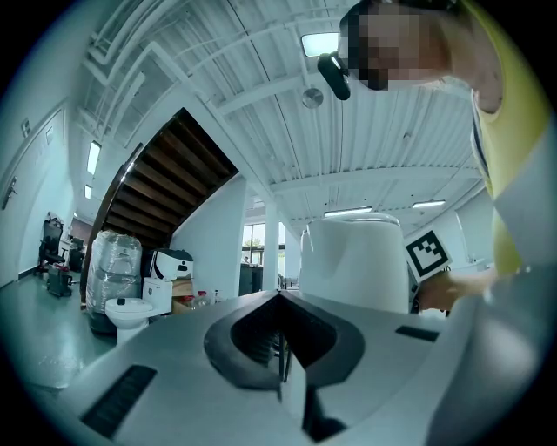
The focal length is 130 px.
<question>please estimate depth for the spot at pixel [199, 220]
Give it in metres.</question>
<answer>Approx. 2.26 meters</answer>
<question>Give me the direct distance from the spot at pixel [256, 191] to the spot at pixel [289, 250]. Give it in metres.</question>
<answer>Approx. 3.42 meters</answer>
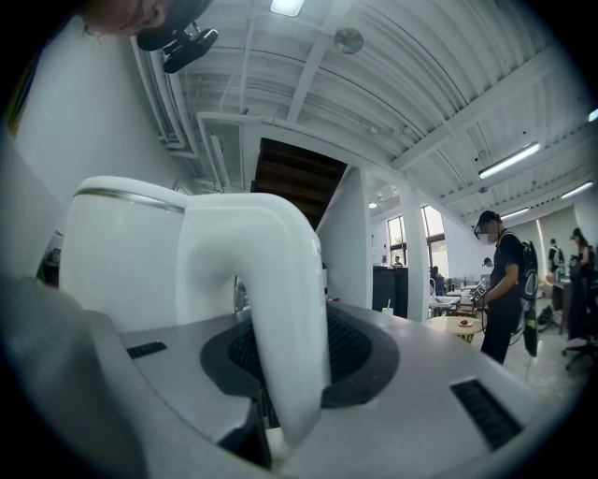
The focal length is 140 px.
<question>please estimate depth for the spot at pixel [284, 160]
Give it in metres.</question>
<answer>Approx. 1.95 meters</answer>
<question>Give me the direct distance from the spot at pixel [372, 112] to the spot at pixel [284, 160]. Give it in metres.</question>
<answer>Approx. 1.34 meters</answer>
